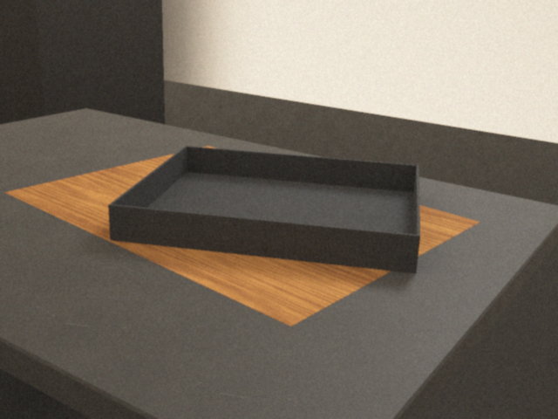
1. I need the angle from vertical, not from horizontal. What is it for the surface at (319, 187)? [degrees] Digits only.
88
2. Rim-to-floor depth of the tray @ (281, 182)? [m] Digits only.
0.036
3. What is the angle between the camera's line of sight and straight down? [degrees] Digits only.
70
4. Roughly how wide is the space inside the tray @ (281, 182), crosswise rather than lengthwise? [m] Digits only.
0.245
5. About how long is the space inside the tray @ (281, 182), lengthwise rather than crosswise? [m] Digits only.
0.309
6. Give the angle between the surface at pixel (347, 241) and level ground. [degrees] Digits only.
90
